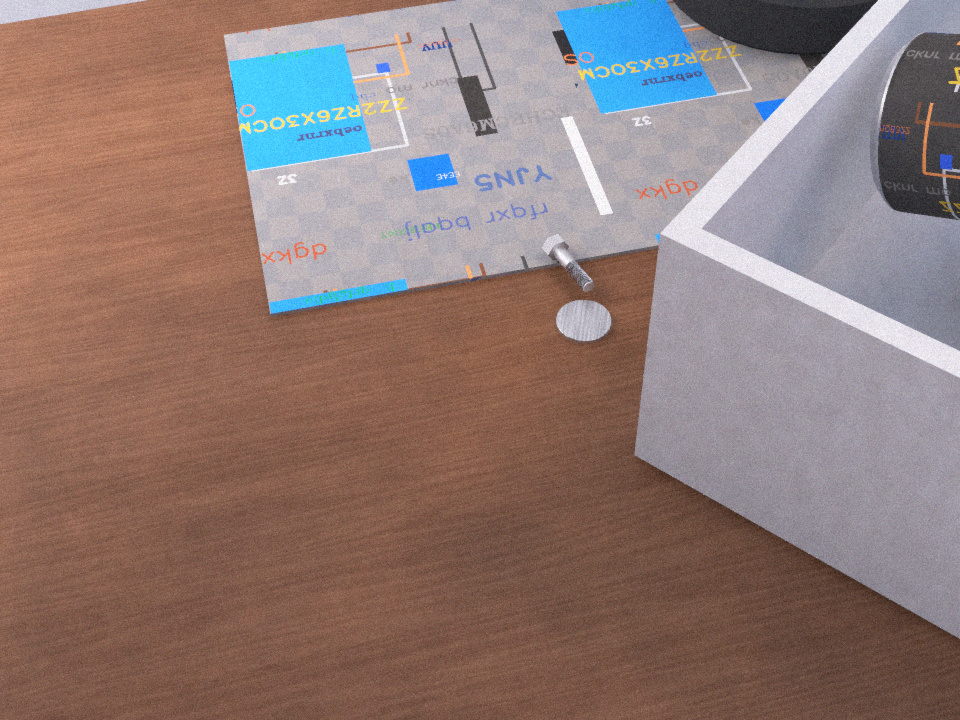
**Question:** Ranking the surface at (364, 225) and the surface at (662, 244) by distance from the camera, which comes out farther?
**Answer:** Comparing the surface at (364, 225) with the surface at (662, 244), the object at greater depth is the surface at (364, 225).

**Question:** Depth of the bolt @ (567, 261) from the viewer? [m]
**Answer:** The distance between the lens and the bolt @ (567, 261) is 0.576 m.

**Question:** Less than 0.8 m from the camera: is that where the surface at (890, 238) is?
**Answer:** Yep

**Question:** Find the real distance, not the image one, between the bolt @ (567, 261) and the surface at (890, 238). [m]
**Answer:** In the real scene, the bolt @ (567, 261) and the surface at (890, 238) are separated by 0.144 m, point to point.

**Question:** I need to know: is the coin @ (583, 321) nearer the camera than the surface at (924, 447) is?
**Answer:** Nope

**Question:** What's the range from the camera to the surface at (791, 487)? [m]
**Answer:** The depth of the surface at (791, 487) is 0.468 m.

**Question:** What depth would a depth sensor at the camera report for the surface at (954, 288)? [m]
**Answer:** The surface at (954, 288) has a depth from the camera of 0.567 m.

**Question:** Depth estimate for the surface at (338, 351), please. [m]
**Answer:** The z-distance from the camera to the surface at (338, 351) is 0.557 m.

